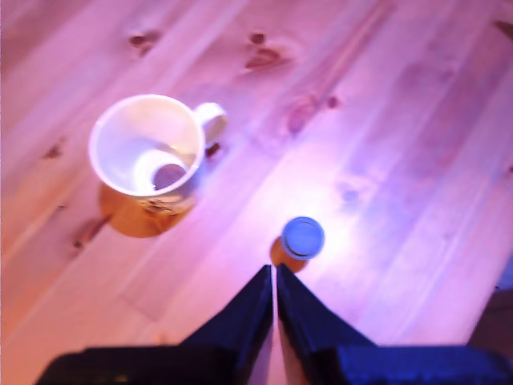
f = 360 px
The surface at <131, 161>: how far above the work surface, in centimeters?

1.8 centimeters

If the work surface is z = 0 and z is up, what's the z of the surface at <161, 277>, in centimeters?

0.0 centimeters

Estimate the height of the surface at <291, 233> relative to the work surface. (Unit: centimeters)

4.1 centimeters

